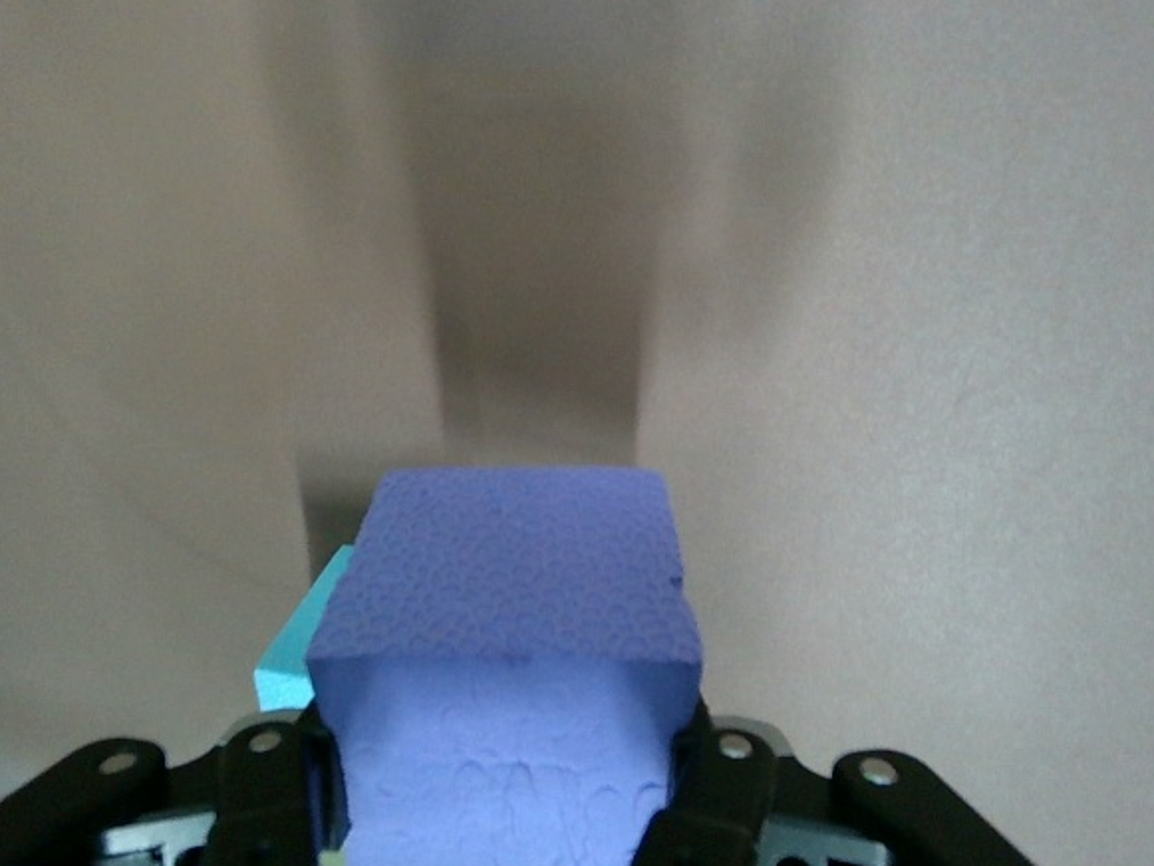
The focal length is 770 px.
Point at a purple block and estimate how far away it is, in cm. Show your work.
Location: (507, 656)
Edge pixels: (310, 671), (700, 671)
Span in pixels = 700 - 310 = 390 px
Actual span ≈ 5.8 cm
Depth = focal length * actual span / span in pixels = 770 * 5.8 / 390 = 11.5 cm
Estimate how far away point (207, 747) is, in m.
0.35
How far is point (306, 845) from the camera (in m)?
0.09
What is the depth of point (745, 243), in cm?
19.4
